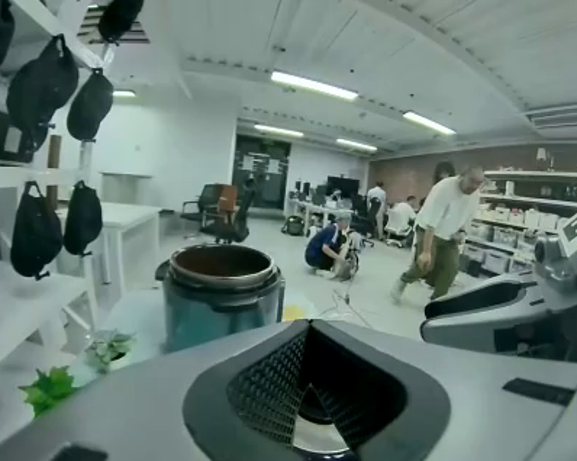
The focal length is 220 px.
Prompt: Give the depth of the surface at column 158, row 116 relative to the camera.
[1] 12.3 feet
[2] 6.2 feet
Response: 1

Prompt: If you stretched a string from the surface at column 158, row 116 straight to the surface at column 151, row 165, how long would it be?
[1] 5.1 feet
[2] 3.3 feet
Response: 2

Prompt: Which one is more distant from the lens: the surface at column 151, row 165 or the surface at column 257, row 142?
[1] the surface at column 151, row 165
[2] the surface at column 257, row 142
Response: 2

